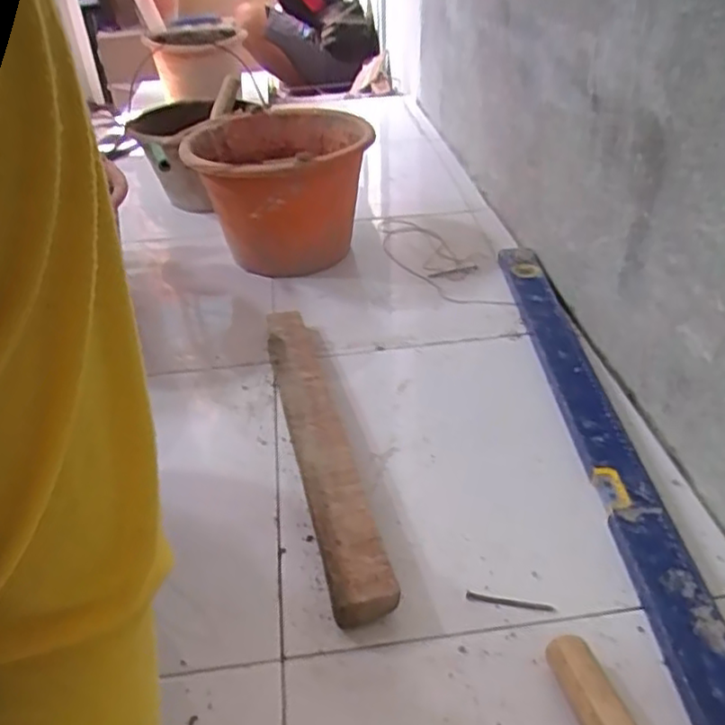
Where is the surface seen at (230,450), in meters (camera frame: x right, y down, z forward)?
(-0.140, 0.093, 0.698)

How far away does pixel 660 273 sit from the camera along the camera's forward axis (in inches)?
25.98

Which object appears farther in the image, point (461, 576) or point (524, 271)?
point (524, 271)

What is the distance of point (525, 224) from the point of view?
42.42 inches

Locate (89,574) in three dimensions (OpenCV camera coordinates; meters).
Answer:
(-0.112, 0.087, 0.270)

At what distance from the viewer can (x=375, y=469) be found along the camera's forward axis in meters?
0.69

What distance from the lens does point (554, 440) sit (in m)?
0.69

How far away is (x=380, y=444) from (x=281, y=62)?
6.580 feet

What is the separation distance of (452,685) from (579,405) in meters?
0.35

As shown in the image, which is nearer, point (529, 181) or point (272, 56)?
point (529, 181)

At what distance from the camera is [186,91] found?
1346 mm

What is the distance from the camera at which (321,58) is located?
7.653 feet

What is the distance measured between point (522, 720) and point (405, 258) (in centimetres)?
75.5

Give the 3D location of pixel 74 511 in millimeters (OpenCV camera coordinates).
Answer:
(-113, 58, 258)

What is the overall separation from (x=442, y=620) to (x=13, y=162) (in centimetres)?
48.2

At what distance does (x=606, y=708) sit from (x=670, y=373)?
1.183 ft

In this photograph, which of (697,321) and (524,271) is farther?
(524,271)

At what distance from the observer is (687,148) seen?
0.62 meters

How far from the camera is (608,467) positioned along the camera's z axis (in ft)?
2.09

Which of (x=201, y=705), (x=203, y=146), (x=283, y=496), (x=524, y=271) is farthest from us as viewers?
(x=203, y=146)

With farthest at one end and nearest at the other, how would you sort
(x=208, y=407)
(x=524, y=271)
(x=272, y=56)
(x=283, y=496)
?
(x=272, y=56) > (x=524, y=271) > (x=208, y=407) > (x=283, y=496)

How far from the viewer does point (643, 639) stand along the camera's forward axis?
0.52 metres

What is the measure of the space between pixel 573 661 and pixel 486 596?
98 mm
